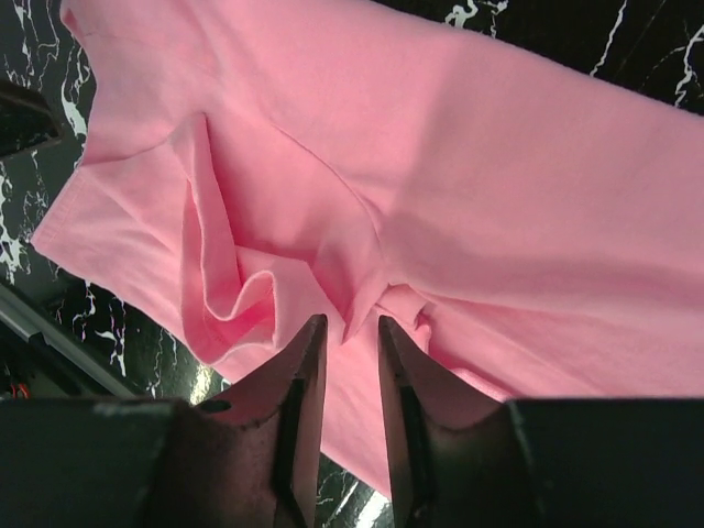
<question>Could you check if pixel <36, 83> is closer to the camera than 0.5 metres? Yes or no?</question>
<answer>Yes.</answer>
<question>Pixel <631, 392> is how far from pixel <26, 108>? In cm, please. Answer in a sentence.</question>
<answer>Pixel <26, 108> and pixel <631, 392> are 26.4 centimetres apart.</answer>
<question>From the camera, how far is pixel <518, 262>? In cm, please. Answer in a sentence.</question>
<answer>In this image, the depth of pixel <518, 262> is roughly 16.9 centimetres.</answer>
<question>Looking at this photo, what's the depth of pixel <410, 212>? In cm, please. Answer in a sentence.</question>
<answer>From the lens, pixel <410, 212> is about 18.1 centimetres away.</answer>
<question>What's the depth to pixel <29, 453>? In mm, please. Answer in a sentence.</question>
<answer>From the lens, pixel <29, 453> is about 32 millimetres away.</answer>
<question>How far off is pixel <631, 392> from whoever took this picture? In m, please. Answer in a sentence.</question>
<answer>Pixel <631, 392> is at a depth of 0.169 metres.</answer>
